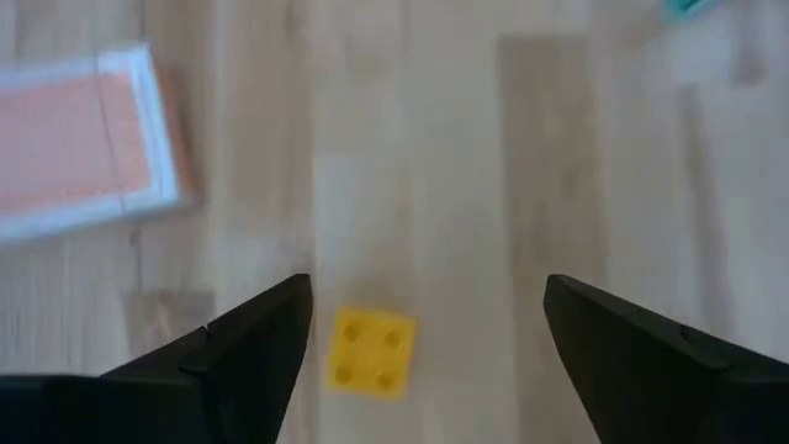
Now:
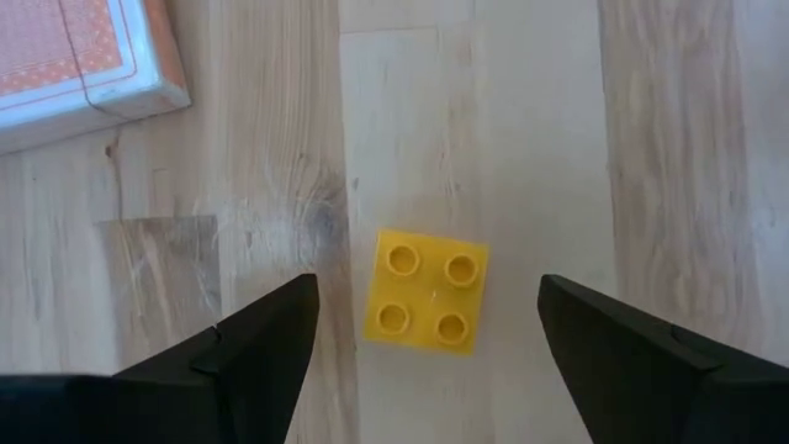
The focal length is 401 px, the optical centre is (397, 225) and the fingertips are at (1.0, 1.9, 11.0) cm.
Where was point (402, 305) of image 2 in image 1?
[352, 365]
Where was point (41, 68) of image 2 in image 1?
[91, 187]
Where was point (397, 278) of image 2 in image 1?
[349, 346]
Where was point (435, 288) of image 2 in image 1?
[375, 353]
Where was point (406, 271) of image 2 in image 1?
[355, 341]
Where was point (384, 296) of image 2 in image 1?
[338, 359]
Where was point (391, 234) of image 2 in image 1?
[346, 313]
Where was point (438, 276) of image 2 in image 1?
[378, 345]
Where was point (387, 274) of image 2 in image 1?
[342, 343]
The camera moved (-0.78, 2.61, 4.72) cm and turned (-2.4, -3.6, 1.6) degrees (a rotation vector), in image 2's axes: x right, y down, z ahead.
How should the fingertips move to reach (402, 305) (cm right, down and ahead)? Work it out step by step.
In image 1: (352, 365)
Lens distortion: small
Corrected for the turn = (352, 365) rotated by (2.4, 3.6, -1.6) degrees = (381, 347)
Parallax in y = 347 - 305 = 42 px
Pixels from centre = 347 - 225 = 122 px
Depth = (focal length × move down - pixels from centre × move ahead) / parallax = (401 × 2.61 - 122 × 4.72) / 42 = (1046.61 - 575.84) / 42 = 470.77 / 42 = 11.2 cm
Right of the camera = (x - centre x) × depth / focal length = (402 - 397) × 11.2 / 401 = 0.1 cm
Down from the camera = (y - centre y) × depth / focal length = (305 - 225) × 11.2 / 401 = 2.2 cm
From the fingertips = (right, down, depth) - fingertips = (0.1, 2.2, 11.2) - (1.0, 1.9, 11.0) = (-0.9, 0.3, 0.2) cm
Between the fingers? yes
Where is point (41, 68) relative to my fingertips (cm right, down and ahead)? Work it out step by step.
In image 1: (91, 187)
Lens distortion: small
Corrected for the turn = (91, 187) rotated by (2.4, 3.6, -1.6) degrees = (127, 180)
Parallax in y = 180 - 68 = 112 px
Pixels from centre = 180 - 225 = -45 px
Depth = (focal length × move down - pixels from centre × move ahead) / parallax = (401 × 2.61 - (-45) × 4.72) / 112 = (1046.61 - (-212.4)) / 112 = 1259.01 / 112 = 11.2 cm
Right of the camera ≈ -10.1 cm
Down from the camera ≈ -4.5 cm
From the fingertips = (right, down, depth) - fingertips = (-10.1, -4.5, 11.2) - (1.0, 1.9, 11.0) = (-11.1, -6.4, 0.2) cm
Between the fingers? no
